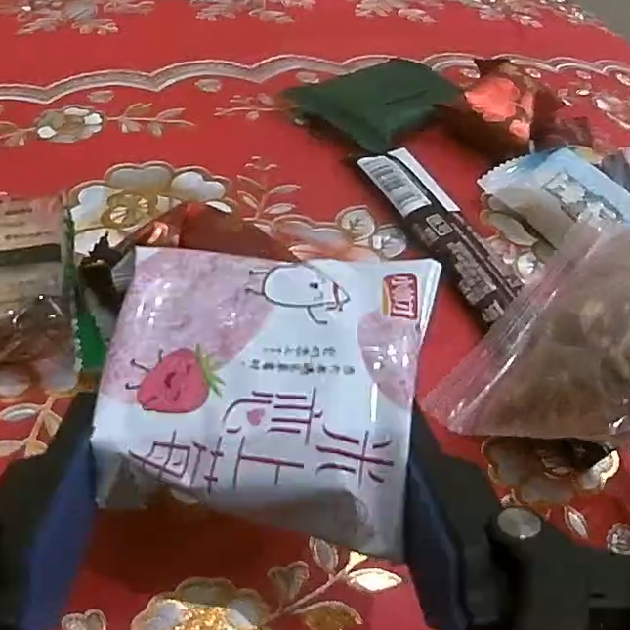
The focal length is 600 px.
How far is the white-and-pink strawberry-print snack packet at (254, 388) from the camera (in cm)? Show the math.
Physical span ≈ 5.7 cm
Edge pixels: (104, 368), (411, 409)
Span in pixels = √((411 − 104)² + (409 − 368)²) = 310 px
Distance from the camera = focal length × physical span / span in pixels = 600 × 5.7 / 310 = 11.0 cm
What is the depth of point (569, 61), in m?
0.350
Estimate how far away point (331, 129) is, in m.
0.252
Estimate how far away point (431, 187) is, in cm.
21.3
